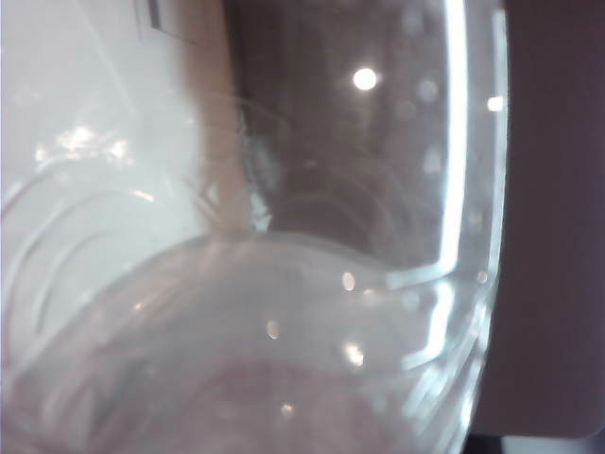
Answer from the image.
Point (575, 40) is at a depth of 322 millimeters.
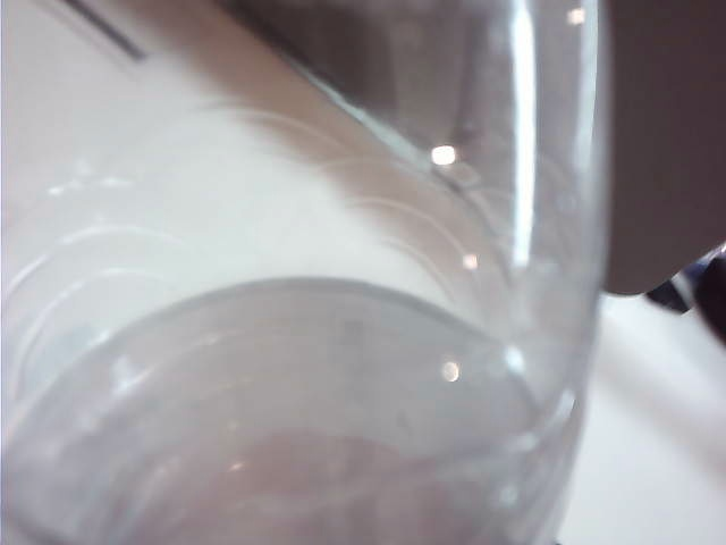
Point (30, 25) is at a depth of 303 millimeters.
